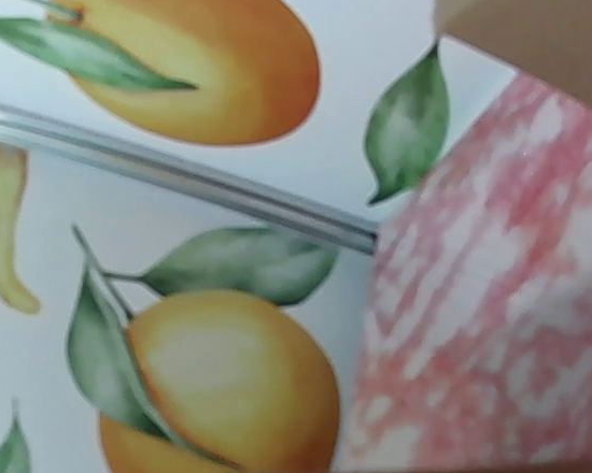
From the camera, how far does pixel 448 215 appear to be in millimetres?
617

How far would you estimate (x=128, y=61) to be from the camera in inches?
27.51

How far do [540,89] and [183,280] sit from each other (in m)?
0.461

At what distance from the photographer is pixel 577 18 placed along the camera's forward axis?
178 millimetres

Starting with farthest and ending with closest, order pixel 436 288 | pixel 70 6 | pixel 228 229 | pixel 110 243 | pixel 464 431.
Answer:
pixel 228 229
pixel 110 243
pixel 70 6
pixel 436 288
pixel 464 431

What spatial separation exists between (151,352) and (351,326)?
239mm

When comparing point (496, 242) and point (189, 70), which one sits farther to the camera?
point (189, 70)

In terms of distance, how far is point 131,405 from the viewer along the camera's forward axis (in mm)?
731

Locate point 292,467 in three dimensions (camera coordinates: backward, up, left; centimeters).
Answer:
(-75.4, -24.9, 0.2)

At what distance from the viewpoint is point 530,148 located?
49.9 centimetres

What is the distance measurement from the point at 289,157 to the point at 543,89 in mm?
349

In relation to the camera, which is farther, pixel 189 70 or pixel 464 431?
pixel 189 70

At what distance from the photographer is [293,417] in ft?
2.552

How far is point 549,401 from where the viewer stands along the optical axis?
0.377 m

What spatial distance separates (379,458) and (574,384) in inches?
10.44

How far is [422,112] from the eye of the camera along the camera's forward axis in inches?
26.97

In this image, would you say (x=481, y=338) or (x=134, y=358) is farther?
(x=134, y=358)

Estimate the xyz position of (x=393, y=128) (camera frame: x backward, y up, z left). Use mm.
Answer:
(-715, 110, -98)

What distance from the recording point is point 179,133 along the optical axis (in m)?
0.795

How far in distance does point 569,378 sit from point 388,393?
0.275m

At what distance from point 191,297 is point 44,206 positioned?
0.657 feet

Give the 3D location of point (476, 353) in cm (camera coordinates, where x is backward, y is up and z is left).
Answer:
(-48.7, -7.9, -12.7)

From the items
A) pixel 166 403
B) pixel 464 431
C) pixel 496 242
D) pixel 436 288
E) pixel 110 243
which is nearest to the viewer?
pixel 464 431
